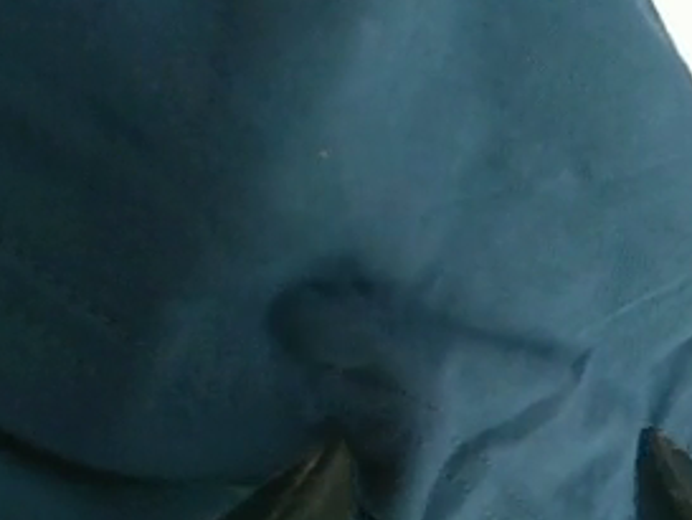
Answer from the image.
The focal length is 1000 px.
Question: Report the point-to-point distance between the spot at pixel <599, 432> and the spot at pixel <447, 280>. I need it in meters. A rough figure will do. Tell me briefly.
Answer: Best guess: 0.05 metres.

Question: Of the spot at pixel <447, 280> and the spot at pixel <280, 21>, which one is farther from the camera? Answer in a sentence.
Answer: I think the spot at pixel <447, 280>.

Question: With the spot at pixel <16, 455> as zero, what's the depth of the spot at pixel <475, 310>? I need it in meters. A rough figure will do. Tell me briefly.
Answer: Roughly 0.04 metres farther from the camera.

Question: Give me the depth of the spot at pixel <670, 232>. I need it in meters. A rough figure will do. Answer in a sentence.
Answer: The spot at pixel <670, 232> sits about 0.18 metres away.

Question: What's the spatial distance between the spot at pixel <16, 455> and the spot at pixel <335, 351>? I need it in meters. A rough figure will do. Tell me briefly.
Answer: approx 0.05 metres

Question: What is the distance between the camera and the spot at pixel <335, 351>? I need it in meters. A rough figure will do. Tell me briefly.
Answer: Depth: 0.15 metres.

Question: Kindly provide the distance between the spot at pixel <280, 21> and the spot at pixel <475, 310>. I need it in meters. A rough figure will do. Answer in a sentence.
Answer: They're about 0.06 metres apart.

